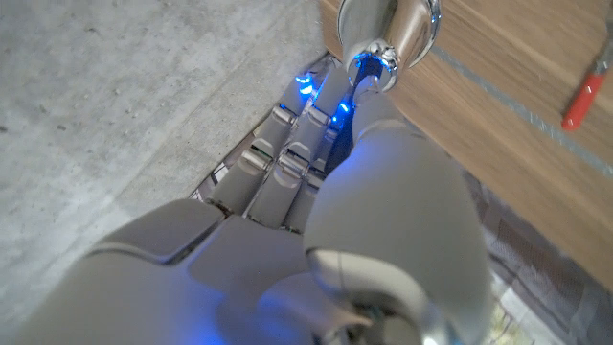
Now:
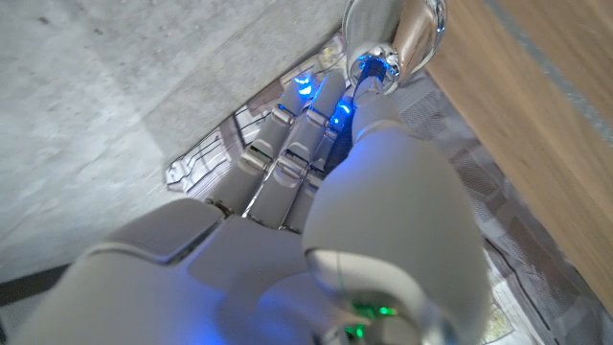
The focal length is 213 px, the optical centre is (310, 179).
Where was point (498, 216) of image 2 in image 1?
[485, 222]
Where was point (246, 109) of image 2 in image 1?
[224, 166]
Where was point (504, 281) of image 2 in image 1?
[509, 288]
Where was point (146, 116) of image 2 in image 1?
[119, 195]
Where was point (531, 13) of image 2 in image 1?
[458, 46]
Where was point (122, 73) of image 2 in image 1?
[89, 160]
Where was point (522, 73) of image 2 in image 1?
[467, 92]
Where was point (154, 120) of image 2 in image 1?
[129, 197]
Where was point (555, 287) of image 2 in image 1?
[559, 283]
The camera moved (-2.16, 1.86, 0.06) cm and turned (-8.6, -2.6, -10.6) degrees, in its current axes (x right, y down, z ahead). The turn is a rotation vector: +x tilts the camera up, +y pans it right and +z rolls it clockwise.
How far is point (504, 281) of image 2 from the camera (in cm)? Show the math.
Match in image 1: (509, 288)
Lens distortion: small, but non-square pixels can throw off triangulation
Depth ≈ 50.6 cm
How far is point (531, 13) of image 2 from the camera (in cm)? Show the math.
Match in image 1: (458, 46)
Lens distortion: small, but non-square pixels can throw off triangulation
Depth ≈ 31.7 cm
